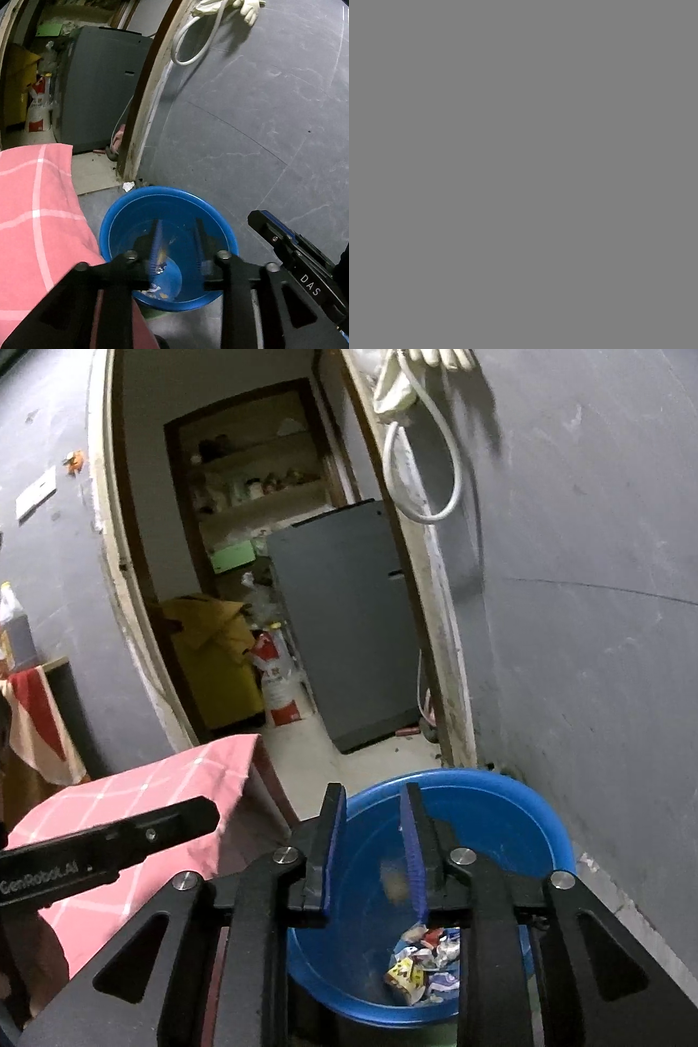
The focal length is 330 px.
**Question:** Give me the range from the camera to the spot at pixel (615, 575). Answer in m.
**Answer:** 0.33 meters

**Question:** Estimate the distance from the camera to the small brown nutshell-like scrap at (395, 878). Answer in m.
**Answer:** 0.39 meters

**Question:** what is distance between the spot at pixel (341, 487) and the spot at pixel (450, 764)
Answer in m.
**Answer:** 1.62 meters

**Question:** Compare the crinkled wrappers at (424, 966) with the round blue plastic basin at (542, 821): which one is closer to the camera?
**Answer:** the round blue plastic basin

